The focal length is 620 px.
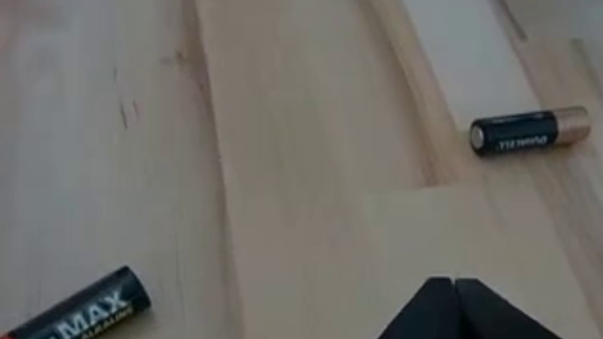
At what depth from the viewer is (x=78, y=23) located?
26.4 centimetres

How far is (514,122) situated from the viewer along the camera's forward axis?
22.9 cm

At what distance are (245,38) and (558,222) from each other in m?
0.147

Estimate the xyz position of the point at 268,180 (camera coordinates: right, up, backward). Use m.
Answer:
(-0.011, -0.004, -0.221)

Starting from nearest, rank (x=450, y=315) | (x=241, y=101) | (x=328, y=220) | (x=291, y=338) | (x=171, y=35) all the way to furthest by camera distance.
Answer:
(x=450, y=315) < (x=291, y=338) < (x=328, y=220) < (x=241, y=101) < (x=171, y=35)

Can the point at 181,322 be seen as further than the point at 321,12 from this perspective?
No

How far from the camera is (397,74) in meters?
0.258

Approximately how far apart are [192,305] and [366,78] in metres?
0.119

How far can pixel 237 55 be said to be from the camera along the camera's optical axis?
259 millimetres

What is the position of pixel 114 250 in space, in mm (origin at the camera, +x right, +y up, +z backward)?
(-57, -26, -201)

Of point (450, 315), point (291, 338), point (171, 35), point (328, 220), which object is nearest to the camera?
point (450, 315)

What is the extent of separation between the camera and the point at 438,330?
8.0 centimetres

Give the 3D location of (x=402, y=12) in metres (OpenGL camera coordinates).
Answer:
(0.048, 0.073, -0.285)

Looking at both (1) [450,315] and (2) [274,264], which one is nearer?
(1) [450,315]

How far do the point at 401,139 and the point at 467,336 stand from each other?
161 mm

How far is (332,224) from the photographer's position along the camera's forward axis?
0.691 feet

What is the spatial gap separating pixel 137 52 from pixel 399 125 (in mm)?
107

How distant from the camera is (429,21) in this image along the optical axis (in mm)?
282

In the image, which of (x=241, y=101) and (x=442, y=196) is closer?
(x=442, y=196)

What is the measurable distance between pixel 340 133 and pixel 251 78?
4.4 cm

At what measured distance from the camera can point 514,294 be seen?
7.75 inches

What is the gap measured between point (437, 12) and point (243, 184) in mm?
134

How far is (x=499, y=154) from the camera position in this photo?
0.234m
